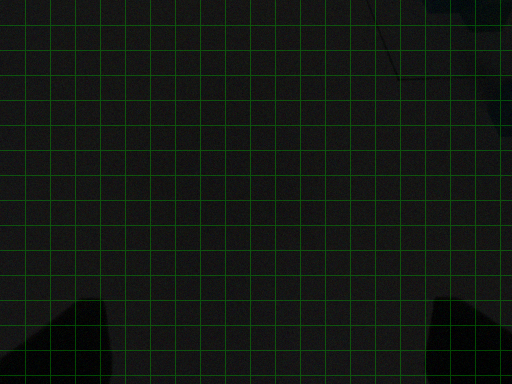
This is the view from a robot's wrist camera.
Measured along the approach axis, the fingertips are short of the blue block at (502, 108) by 0.280 metres.
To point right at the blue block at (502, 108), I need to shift 0.235 metres to the right and 0.002 metres up.
